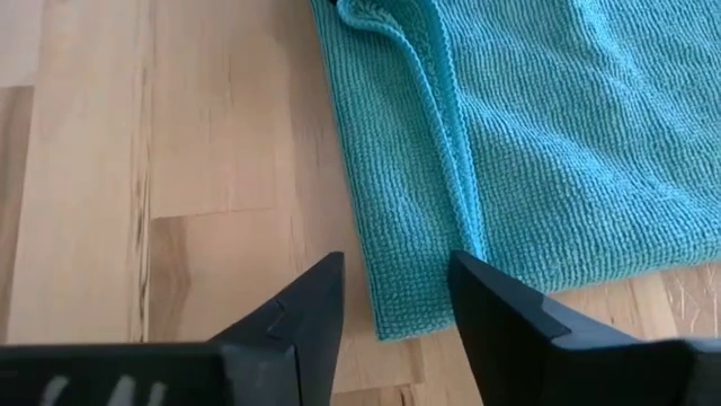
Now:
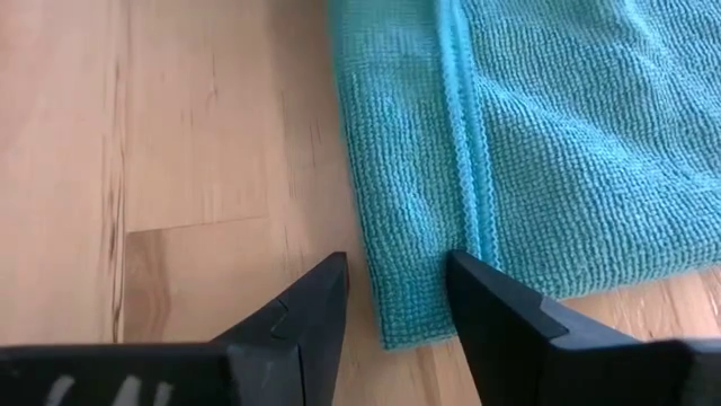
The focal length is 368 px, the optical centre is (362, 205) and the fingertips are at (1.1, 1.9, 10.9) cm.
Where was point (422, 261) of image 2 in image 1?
[410, 260]
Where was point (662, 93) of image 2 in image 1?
[632, 110]
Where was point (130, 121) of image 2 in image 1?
[155, 120]
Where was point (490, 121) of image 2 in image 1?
[475, 138]
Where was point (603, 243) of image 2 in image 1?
[574, 246]
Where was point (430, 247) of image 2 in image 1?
[421, 245]
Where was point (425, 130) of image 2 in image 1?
[413, 142]
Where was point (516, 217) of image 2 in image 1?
[498, 223]
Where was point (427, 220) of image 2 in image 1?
[418, 220]
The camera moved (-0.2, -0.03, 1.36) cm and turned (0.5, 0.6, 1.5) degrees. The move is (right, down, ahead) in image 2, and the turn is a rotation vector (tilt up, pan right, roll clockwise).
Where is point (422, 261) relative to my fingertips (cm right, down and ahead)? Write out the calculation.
Match in image 1: (410, 260)
Lens distortion: small
With the camera's turn undone = (410, 260) rotated by (-0.5, -0.6, -1.5) degrees = (408, 262)
Parallax in x = 408 - 422 = -14 px
Pixels from centre = 408 - 362 = 46 px
Depth = (focal length * move right - pixels from centre * move ahead) / parallax = (368 * (-0.2) - 46 * 1.36) / (-14) = (-73.6 - 62.56) / (-14) = -136.16 / (-14) = 9.7 cm
Right of the camera = (x - centre x) * depth / focal length = (422 - 362) * 9.7 / 368 = 1.6 cm
Down from the camera = (y - centre y) * depth / focal length = (261 - 205) * 9.7 / 368 = 1.5 cm
From the fingertips = (right, down, depth) - fingertips = (1.6, 1.5, 9.7) - (1.1, 1.9, 10.9) = (0.5, -0.4, -1.2) cm
Between the fingers? yes
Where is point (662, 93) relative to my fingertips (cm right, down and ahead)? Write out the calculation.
Match in image 1: (632, 110)
Lens distortion: small
With the camera's turn undone = (632, 110) rotated by (-0.5, -0.6, -1.5) degrees = (623, 107)
Parallax in x = 623 - 662 = -39 px
Pixels from centre = 623 - 362 = 261 px
Depth = (focal length * move right - pixels from centre * move ahead) / parallax = (368 * (-0.2) - 261 * 1.36) / (-39) = (-73.6 - 354.96) / (-39) = -428.56 / (-39) = 11.0 cm
Right of the camera = (x - centre x) * depth / focal length = (662 - 362) * 11.0 / 368 = 9.0 cm
Down from the camera = (y - centre y) * depth / focal length = (93 - 205) * 11.0 / 368 = -3.3 cm
From the fingertips = (right, down, depth) - fingertips = (9.0, -3.3, 11.0) - (1.1, 1.9, 10.9) = (7.9, -5.2, 0.1) cm
Between the fingers? no
